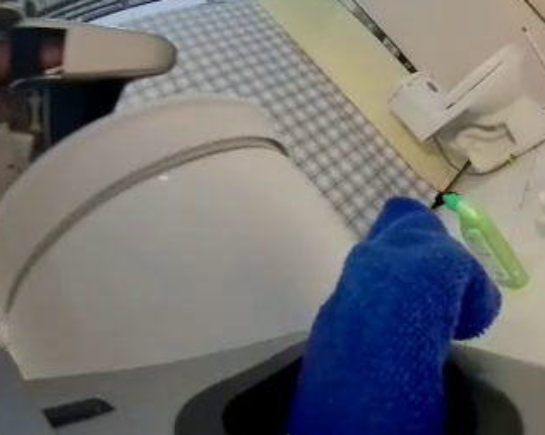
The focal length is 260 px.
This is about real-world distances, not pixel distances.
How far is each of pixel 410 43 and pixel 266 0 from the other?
991mm

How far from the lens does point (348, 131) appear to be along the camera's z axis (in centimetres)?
112.0

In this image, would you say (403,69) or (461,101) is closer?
(461,101)

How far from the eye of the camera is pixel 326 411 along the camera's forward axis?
0.066 metres

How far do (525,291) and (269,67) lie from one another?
1.302m

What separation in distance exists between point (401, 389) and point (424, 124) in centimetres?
128.0

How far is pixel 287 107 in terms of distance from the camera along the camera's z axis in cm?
110.2

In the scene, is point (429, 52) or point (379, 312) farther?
point (429, 52)

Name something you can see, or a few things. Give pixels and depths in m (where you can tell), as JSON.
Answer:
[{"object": "toilet bowl", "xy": [137, 242]}, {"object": "blue cloth", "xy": [386, 362], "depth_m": 0.061}]

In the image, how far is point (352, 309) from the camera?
0.238 feet

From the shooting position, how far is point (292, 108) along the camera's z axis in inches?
43.46

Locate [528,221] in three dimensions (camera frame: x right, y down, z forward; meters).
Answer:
(0.610, 0.021, 0.425)

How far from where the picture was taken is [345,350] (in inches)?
2.72

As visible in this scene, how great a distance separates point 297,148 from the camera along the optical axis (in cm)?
104.1

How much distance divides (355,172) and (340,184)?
105 mm

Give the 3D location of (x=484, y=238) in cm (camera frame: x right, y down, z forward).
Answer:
(35.2, 4.3, 34.0)

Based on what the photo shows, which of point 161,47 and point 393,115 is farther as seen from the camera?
point 393,115

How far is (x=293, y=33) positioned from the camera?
4.203ft
